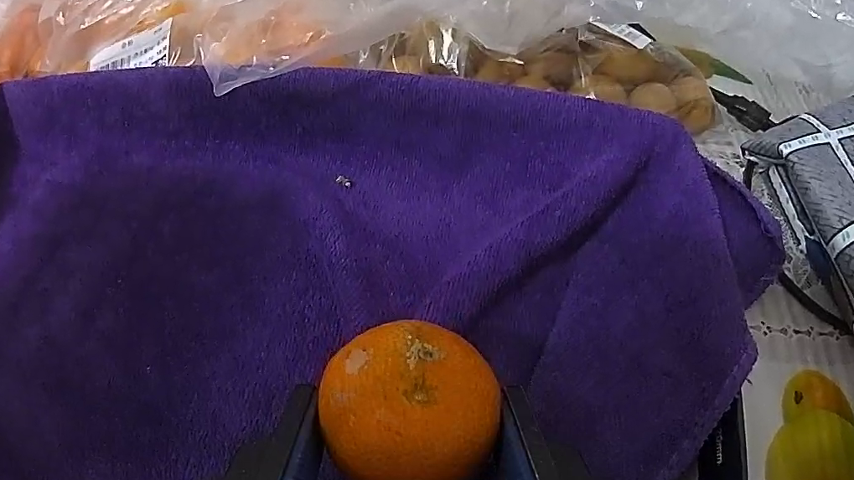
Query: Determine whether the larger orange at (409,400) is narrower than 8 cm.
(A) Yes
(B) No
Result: A
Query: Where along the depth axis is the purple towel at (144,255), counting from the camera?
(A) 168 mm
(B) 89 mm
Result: A
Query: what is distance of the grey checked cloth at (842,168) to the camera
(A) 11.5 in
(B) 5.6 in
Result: B
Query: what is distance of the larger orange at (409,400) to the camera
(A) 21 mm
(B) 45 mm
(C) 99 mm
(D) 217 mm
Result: C
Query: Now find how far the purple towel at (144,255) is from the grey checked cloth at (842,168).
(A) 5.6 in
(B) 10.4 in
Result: B
